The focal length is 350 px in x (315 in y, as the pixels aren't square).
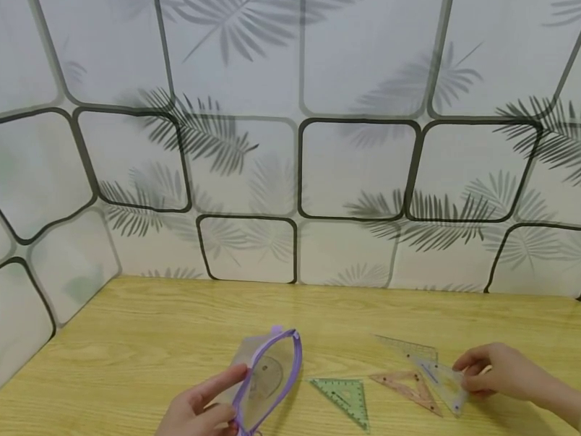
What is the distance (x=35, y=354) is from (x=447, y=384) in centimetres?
64.9

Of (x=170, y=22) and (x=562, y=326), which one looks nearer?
(x=170, y=22)

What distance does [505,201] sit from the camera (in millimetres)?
602

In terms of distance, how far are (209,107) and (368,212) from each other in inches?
12.99

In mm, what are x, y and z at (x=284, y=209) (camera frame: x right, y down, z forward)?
(-11, -17, 633)

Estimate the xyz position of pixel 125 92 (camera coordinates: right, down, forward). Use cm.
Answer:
(-25.9, -21.8, 56.3)

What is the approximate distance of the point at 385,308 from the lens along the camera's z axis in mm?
665

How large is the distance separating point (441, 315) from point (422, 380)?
0.178 metres

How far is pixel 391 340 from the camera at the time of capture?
1.917ft

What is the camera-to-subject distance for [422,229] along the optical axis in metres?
0.642

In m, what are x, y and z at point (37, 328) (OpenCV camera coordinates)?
(-0.403, 0.197, 0.558)

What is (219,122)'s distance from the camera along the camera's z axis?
563 millimetres

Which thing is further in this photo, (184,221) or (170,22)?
(184,221)

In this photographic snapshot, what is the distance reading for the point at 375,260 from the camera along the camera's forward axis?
681 mm

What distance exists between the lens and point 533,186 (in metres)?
0.589

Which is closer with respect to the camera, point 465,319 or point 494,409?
point 494,409

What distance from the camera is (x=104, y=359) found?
1.817ft

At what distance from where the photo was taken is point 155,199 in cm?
64.7

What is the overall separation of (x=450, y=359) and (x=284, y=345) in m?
0.270

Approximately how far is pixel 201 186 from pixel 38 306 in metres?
0.332

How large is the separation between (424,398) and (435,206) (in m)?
0.346
